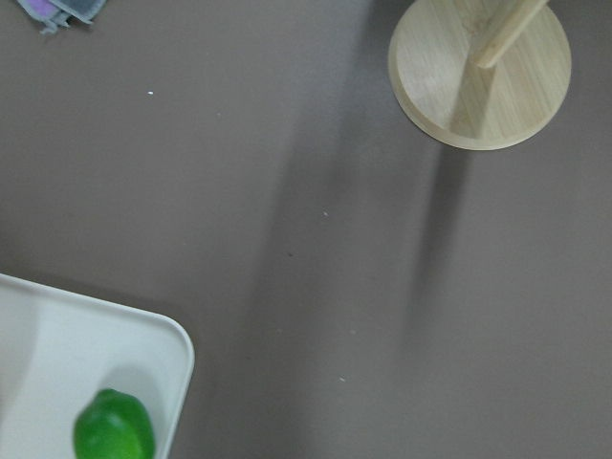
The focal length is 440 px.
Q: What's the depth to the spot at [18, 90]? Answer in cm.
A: 37.7 centimetres
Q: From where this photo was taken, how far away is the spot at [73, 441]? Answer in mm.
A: 300 millimetres
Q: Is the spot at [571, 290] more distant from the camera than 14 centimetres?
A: yes
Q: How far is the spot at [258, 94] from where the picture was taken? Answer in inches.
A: 14.7 inches
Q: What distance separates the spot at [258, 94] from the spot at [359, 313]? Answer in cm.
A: 19.9 centimetres
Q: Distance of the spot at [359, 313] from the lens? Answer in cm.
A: 34.7 centimetres
